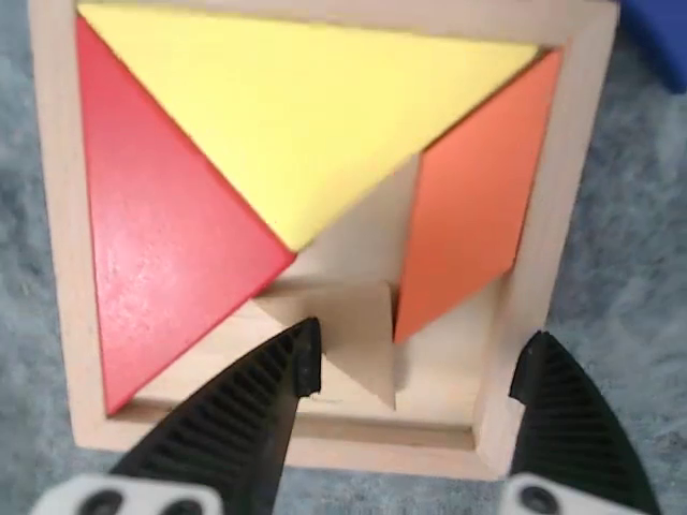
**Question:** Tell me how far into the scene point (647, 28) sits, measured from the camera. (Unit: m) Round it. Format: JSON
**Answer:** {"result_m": 0.10}

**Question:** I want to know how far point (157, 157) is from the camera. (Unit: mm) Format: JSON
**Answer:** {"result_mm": 115}

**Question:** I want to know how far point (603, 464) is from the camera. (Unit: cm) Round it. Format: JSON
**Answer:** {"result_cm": 8}

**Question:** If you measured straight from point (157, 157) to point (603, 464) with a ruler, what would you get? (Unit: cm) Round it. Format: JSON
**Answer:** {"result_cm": 11}

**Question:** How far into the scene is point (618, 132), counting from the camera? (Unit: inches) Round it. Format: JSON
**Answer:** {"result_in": 5}

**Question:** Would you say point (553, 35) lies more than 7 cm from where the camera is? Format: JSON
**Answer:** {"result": true}

